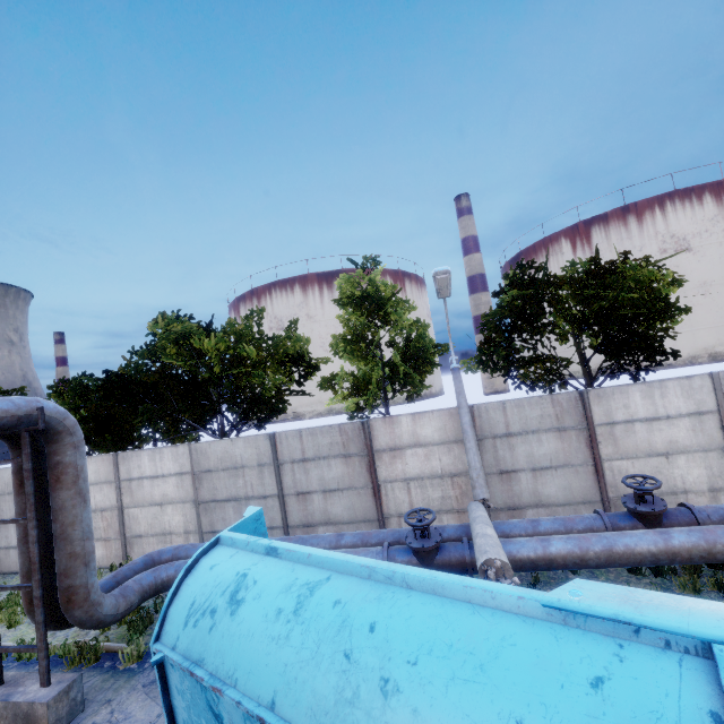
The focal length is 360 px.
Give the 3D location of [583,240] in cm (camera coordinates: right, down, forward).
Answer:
(4349, -2391, 7119)

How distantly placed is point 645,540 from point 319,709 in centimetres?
645

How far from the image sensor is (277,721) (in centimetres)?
299

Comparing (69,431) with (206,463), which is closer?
(69,431)

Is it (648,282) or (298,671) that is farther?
(648,282)

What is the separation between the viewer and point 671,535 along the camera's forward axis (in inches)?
251

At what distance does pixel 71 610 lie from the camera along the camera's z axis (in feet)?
21.3

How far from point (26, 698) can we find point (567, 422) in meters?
11.9

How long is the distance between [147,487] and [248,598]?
389 inches

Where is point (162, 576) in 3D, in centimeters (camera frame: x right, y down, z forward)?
(-449, 482, 813)

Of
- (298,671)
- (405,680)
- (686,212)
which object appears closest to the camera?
(405,680)

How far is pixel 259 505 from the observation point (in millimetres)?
10992

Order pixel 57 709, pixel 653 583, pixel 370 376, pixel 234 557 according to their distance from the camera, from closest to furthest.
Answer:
pixel 234 557
pixel 57 709
pixel 653 583
pixel 370 376

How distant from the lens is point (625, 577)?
743cm

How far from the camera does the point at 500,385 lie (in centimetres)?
6556

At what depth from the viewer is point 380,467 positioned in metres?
10.4

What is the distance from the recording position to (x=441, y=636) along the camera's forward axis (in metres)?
2.83

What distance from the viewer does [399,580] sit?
11.4ft

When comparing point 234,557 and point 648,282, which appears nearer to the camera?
point 234,557

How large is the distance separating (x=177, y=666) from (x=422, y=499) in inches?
284

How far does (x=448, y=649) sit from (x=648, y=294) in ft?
45.6

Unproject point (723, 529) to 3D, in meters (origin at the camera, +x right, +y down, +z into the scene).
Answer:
(6.27, 2.91, 6.28)

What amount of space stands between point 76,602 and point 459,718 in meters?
7.37
